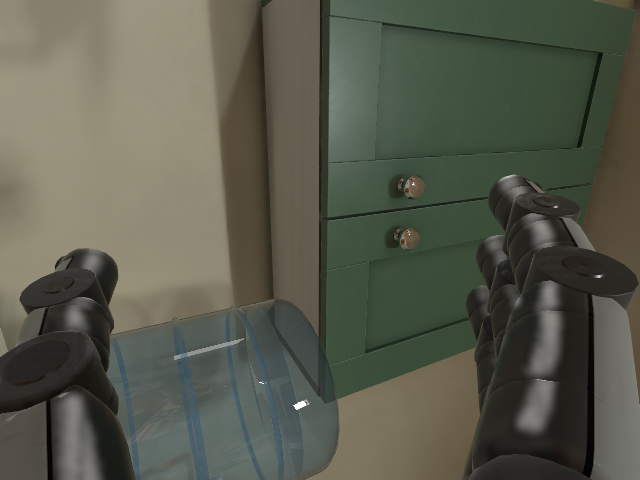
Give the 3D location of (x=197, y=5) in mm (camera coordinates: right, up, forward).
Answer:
(-176, 336, 522)

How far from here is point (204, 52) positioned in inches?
21.40

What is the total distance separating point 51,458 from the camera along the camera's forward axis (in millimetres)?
62

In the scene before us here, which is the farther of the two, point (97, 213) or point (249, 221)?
point (249, 221)

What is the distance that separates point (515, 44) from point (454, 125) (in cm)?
15.2

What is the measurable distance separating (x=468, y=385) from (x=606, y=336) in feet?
4.075

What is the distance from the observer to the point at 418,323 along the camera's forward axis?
62.0cm

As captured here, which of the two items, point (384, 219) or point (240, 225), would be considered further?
point (240, 225)

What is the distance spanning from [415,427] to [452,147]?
2.888 feet

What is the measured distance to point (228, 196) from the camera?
624 mm

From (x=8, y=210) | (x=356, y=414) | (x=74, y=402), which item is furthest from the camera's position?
(x=356, y=414)

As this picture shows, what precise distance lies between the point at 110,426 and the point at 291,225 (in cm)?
51.0

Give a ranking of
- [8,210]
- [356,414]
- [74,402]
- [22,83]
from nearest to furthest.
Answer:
[74,402]
[22,83]
[8,210]
[356,414]

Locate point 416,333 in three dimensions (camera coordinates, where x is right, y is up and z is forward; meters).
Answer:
(0.166, -0.161, 0.626)

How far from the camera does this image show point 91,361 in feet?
0.272

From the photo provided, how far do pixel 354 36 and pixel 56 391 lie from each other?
1.435 ft

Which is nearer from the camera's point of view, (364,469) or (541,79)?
(541,79)

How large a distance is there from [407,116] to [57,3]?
46.5 centimetres

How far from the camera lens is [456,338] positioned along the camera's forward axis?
66.8cm

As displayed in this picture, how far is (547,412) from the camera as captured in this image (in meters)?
0.044

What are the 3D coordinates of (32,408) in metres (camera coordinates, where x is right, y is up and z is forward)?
(-0.055, -0.032, 0.070)

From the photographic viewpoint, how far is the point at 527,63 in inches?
21.89

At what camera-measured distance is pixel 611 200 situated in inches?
41.83
